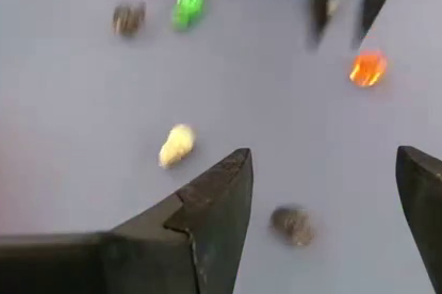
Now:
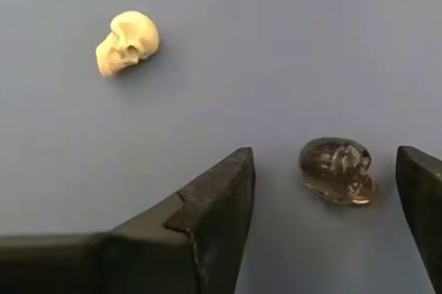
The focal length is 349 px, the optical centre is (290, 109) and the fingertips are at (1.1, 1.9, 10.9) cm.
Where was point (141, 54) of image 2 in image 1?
[184, 155]
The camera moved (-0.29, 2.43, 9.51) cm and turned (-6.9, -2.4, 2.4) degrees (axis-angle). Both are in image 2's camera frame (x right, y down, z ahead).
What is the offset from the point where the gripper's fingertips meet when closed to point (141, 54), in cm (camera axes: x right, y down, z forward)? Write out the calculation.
In image 1: (184, 155)
Lens distortion: small
With the camera's turn undone = (184, 155) rotated by (6.9, 2.4, -2.4) degrees = (202, 116)
Parallax in y = 116 − 54 = 62 px
Pixels from centre = 116 − 109 = 7 px
Depth = (focal length × move down − pixels from centre × move ahead) / parallax = (349 × 2.43 − 7 × 9.51) / 62 = (848.07 − 66.57) / 62 = 781.5 / 62 = 12.6 cm
Right of the camera = (x − centre x) × depth / focal length = (141 − 290) × 12.6 / 349 = -5.4 cm
Down from the camera = (y − centre y) × depth / focal length = (54 − 109) × 12.6 / 349 = -2.0 cm
From the fingertips = (right, down, depth) − fingertips = (-5.4, -2.0, 12.6) − (1.1, 1.9, 10.9) = (-6.5, -3.9, 1.7) cm
Would the fingertips close on that exact spot? no
